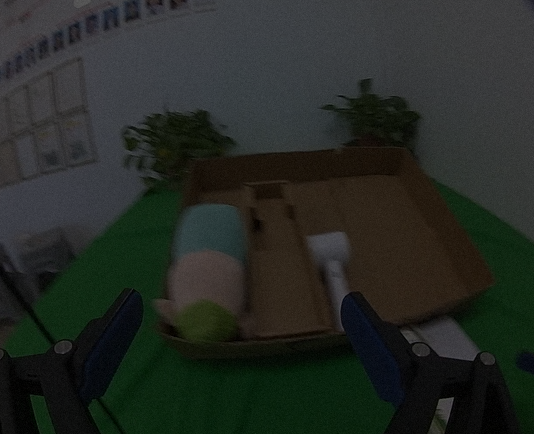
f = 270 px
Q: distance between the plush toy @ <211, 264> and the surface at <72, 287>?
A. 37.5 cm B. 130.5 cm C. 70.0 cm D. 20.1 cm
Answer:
A
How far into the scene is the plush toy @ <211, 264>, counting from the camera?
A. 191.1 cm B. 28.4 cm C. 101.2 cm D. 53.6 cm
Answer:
B
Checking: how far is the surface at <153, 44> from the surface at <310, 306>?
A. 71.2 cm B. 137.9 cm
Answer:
B
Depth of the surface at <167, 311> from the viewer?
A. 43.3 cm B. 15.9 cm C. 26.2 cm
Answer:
C
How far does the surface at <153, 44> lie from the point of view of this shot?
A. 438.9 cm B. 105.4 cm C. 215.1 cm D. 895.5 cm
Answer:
B
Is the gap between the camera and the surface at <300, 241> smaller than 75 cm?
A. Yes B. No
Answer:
A
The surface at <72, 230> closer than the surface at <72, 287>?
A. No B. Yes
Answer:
A
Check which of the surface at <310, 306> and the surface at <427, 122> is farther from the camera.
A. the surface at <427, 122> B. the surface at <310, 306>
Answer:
A
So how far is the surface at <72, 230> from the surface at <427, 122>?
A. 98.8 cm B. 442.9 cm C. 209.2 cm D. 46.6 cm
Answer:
C
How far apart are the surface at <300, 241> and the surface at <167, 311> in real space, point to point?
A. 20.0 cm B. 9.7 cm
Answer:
A
